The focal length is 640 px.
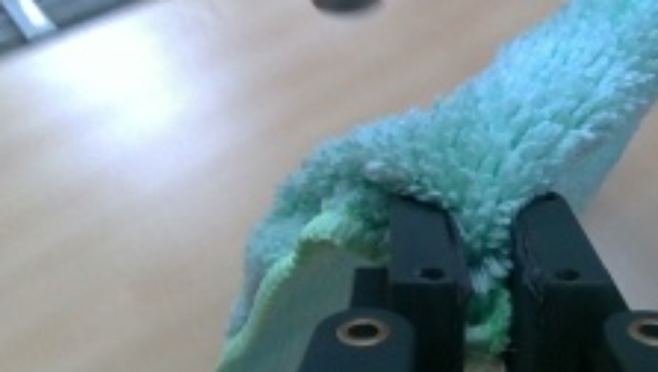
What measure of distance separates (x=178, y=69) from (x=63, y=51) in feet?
0.249

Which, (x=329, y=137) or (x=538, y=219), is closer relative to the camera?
(x=538, y=219)

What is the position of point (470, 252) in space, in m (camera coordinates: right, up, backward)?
(0.022, -0.010, -0.096)

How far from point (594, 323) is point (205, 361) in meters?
0.221

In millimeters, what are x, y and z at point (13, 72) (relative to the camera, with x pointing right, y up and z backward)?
(-185, 66, -423)

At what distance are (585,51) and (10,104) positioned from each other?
1.209 feet

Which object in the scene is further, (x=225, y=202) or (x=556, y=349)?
(x=225, y=202)

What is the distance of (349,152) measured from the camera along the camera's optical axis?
107 millimetres

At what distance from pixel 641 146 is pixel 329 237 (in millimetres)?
286

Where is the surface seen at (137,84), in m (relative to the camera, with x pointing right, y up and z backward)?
(-0.110, 0.059, -0.407)

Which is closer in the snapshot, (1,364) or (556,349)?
(556,349)

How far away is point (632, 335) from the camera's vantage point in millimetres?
68

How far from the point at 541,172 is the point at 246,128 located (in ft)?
0.932

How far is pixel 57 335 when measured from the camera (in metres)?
0.289

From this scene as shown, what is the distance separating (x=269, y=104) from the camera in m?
0.385

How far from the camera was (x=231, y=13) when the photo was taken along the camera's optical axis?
0.453 meters

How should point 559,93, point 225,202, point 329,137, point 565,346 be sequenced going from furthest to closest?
point 329,137
point 225,202
point 559,93
point 565,346

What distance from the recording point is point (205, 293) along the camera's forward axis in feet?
0.972

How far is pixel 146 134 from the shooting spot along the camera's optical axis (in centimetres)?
37.5

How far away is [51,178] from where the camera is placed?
35.6cm

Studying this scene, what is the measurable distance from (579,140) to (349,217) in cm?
4.1

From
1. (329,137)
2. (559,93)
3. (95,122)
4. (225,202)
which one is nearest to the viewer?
(559,93)

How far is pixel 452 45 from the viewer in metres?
0.413
